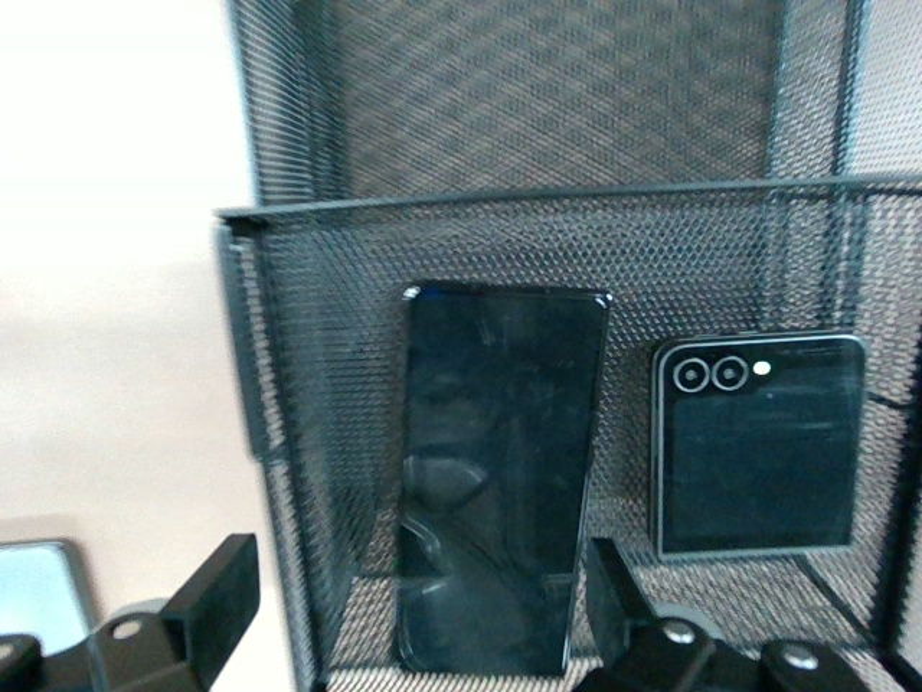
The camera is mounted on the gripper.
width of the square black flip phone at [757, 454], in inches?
Approximately 2.8 inches.
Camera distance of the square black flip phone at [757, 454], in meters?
Approximately 0.196 meters.
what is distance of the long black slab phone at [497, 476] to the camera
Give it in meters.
Approximately 0.203 meters.
